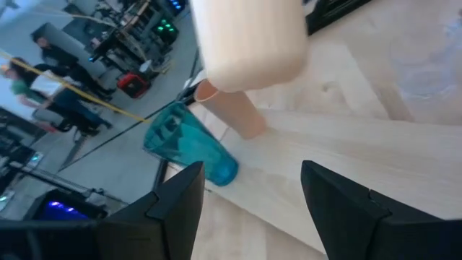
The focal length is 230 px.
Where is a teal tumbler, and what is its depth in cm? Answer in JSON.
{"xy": [180, 140], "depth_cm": 33.2}
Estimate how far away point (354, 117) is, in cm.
34.7
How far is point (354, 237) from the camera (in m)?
0.068
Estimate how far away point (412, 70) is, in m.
0.379
